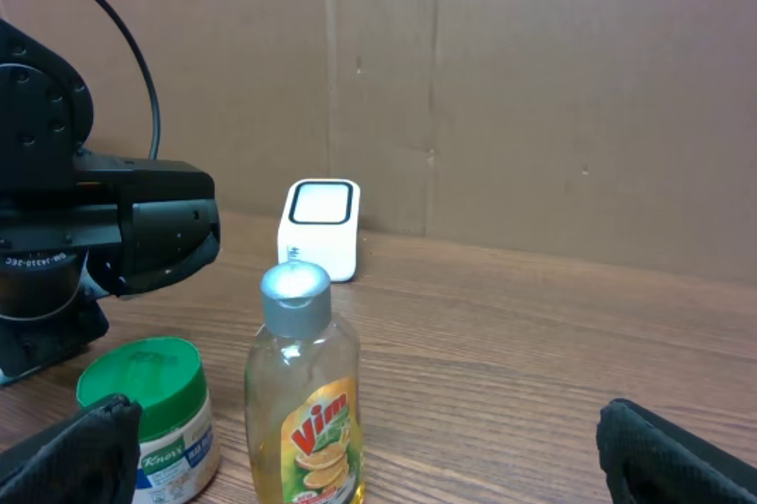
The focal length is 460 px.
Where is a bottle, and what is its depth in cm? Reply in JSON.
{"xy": [304, 424], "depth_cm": 21.9}
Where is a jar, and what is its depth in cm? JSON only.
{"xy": [150, 372], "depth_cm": 26.3}
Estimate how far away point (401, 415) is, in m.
0.35
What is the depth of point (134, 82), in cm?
75.0
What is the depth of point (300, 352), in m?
0.21
